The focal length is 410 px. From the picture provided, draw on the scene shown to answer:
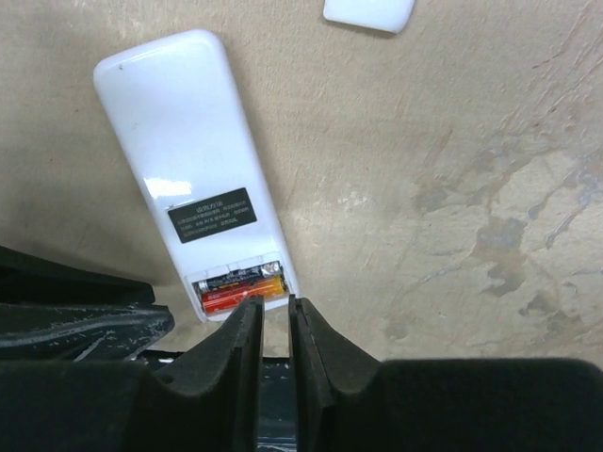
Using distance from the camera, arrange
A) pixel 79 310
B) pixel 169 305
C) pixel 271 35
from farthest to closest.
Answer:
pixel 169 305 > pixel 271 35 > pixel 79 310

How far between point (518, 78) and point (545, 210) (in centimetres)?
6.9

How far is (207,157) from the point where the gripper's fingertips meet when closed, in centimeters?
6.9

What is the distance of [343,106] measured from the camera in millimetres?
185

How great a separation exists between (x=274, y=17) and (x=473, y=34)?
0.277 feet

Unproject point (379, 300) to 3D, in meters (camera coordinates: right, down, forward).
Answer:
(0.043, 0.041, 0.227)

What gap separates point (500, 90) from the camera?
7.37 inches

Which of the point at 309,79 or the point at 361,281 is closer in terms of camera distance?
the point at 309,79

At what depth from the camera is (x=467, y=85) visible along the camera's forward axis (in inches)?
7.28

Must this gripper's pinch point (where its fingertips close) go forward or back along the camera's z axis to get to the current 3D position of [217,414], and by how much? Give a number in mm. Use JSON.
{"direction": "back", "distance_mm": 81}

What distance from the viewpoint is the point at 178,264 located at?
0.19 metres

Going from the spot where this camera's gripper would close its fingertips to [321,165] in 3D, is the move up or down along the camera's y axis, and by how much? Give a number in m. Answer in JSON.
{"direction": "up", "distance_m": 0.057}

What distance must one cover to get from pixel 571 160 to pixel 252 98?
155mm

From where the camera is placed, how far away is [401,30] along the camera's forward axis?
17.5 centimetres

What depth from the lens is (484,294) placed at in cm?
23.0

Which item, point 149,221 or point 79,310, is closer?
point 79,310

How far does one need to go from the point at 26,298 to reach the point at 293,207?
0.12 m

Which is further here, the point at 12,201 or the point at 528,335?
the point at 528,335

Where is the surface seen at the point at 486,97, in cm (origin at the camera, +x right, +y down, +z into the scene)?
(8.3, -5.8, 18.8)

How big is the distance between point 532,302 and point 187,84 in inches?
8.46

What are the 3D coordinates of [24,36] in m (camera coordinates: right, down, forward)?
(-0.115, -0.079, 0.164)

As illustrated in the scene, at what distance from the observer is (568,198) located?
0.690 ft

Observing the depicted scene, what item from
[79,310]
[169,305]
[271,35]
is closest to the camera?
[79,310]

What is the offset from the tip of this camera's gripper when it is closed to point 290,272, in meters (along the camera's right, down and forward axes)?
(0.004, -0.006, 0.052)

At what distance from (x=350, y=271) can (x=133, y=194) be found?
0.12 meters

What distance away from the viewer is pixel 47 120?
0.581 feet

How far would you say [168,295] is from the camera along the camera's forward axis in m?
0.22
